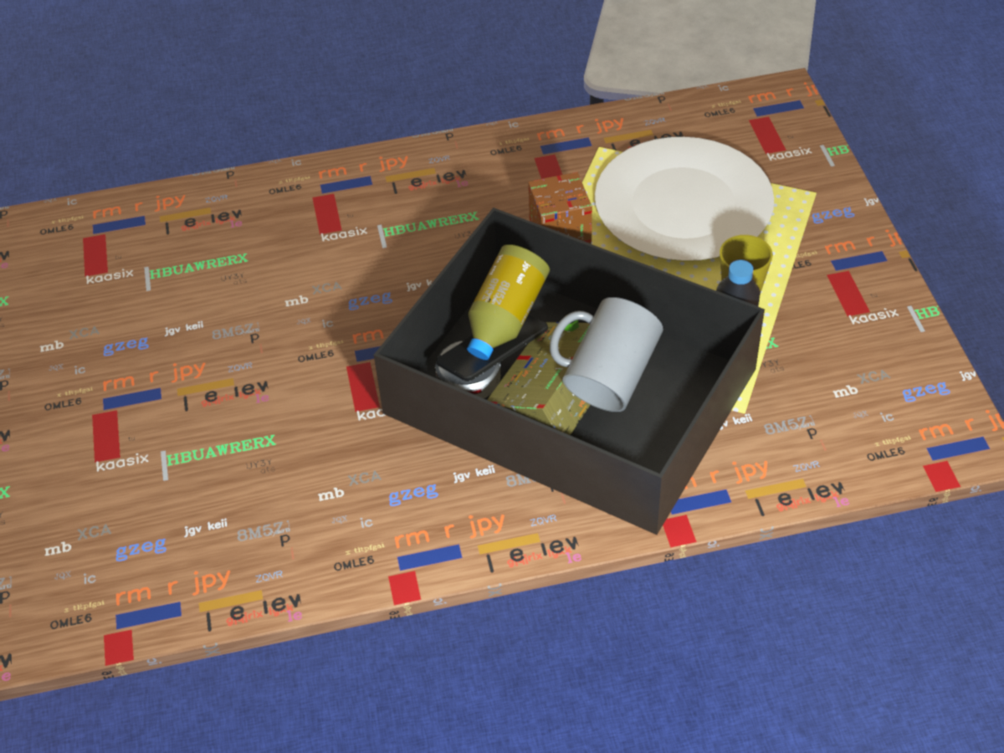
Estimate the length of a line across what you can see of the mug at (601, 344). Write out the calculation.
Real size: about 13.7 cm
Opposite edges: (576, 396), (623, 299)
Size in the image = sqrt((623 - 576)^2 + (396 - 299)^2) = 108 px
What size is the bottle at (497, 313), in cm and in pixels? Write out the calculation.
Real size: about 15.2 cm
Opposite edges: (477, 355), (529, 251)
Size in the image = sqrt((529 - 477)^2 + (355 - 251)^2) = 116 px
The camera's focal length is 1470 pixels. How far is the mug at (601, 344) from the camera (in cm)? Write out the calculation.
Depth = focal length * real size / size in the image = 1470 * 13.7 / 108 = 186.5 cm
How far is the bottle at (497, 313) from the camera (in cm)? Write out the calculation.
Depth = focal length * real size / size in the image = 1470 * 15.2 / 116 = 192.6 cm
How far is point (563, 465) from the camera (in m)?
1.802
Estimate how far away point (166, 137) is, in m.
3.595
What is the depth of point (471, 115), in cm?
360.4
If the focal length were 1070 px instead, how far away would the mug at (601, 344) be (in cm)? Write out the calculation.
Depth = focal length * real size / size in the image = 1070 * 13.7 / 108 = 135.7 cm
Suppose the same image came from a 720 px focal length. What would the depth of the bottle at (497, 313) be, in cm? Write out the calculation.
Depth = focal length * real size / size in the image = 720 * 15.2 / 116 = 94.3 cm
